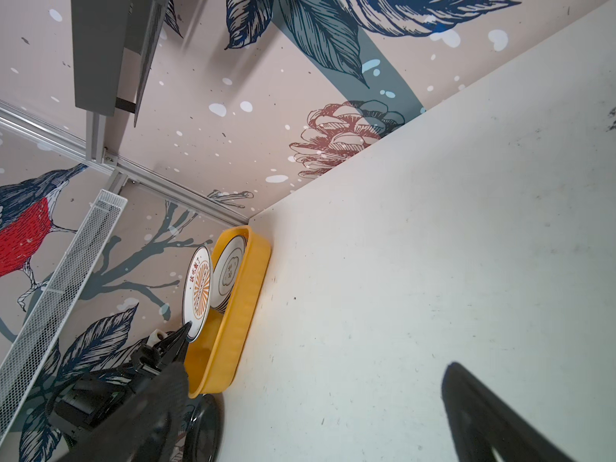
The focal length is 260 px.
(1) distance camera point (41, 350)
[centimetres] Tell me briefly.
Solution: Point (41, 350) sits about 52.3 centimetres away.
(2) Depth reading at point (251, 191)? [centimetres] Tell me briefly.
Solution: Looks like 72.9 centimetres.
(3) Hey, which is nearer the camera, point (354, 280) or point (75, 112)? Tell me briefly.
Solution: Going with point (354, 280).
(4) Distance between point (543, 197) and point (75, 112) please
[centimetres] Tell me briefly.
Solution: Somewhere around 82.0 centimetres.
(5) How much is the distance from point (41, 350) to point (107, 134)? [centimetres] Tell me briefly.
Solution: It comes to 44.0 centimetres.
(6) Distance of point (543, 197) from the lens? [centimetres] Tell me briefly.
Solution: Looks like 23.8 centimetres.
